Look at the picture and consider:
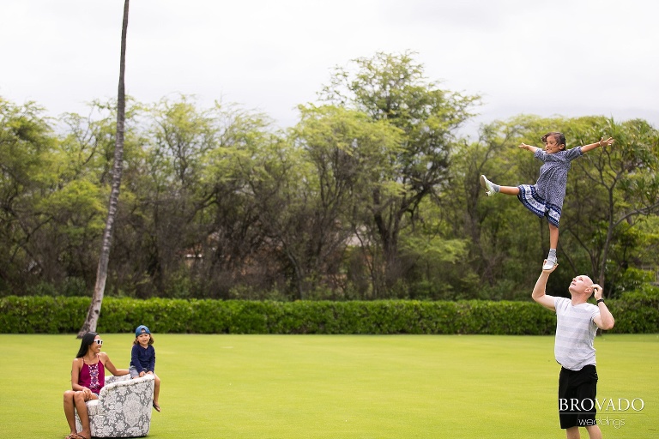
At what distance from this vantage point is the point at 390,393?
13.4 meters

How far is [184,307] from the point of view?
28391mm

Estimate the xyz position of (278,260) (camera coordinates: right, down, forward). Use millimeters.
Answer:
(-2358, 1883, 36969)

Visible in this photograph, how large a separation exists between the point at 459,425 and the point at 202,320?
770 inches

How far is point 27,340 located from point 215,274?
12725 mm

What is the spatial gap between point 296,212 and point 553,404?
24901mm

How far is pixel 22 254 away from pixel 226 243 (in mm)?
8842

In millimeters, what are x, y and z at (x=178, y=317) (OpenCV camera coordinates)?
(-5333, 3479, 28344)

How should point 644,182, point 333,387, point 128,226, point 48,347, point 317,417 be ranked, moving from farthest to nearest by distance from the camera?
point 128,226 → point 644,182 → point 48,347 → point 333,387 → point 317,417

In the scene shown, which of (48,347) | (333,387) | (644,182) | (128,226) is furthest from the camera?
(128,226)

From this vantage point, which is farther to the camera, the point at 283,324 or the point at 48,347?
the point at 283,324

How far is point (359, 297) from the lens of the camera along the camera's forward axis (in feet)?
117

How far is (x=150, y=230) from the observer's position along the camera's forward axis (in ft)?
116

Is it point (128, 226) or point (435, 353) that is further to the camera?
point (128, 226)

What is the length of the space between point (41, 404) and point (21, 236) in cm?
2268

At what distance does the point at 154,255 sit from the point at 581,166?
18.5 meters

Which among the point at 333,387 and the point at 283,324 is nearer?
the point at 333,387

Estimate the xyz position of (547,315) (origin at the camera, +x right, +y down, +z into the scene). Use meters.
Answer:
(8.62, 3.77, 31.58)

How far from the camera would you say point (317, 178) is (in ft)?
121

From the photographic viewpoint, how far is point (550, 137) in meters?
7.38

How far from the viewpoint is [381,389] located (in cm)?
1381

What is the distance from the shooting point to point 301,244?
119 feet

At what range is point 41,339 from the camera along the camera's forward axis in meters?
23.8
